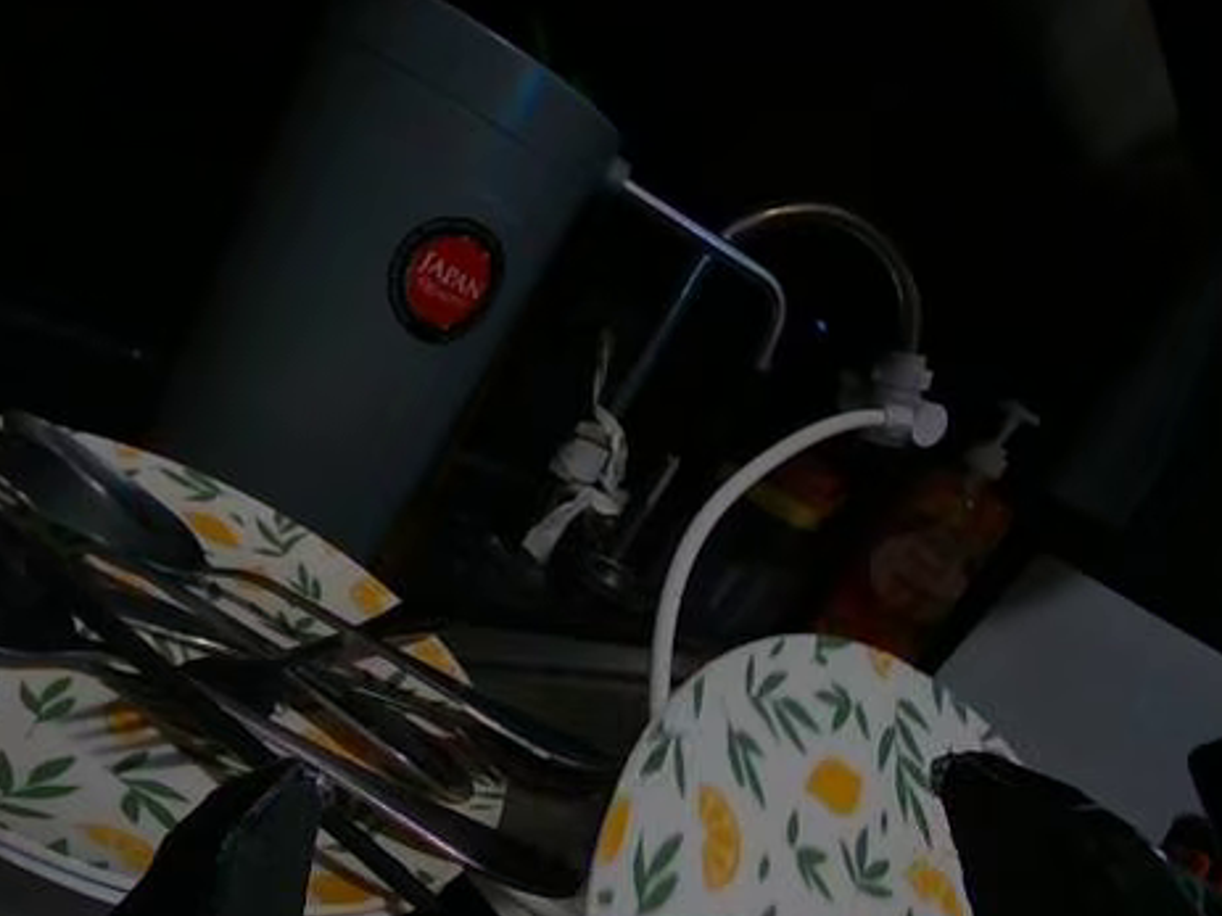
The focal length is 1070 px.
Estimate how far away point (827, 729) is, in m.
0.243
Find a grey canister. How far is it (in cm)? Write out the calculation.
Location: (436, 159)
Edge pixels: (255, 198), (499, 334)
Apparent size = √((499 - 255)² + (334 - 198)²) = 279 px
Physical size ≈ 10.4 cm
Depth = focal length · physical size / apparent size = 1070 · 10.4 / 279 = 39.9 cm
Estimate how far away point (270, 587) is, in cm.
30.1
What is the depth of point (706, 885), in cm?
19.5
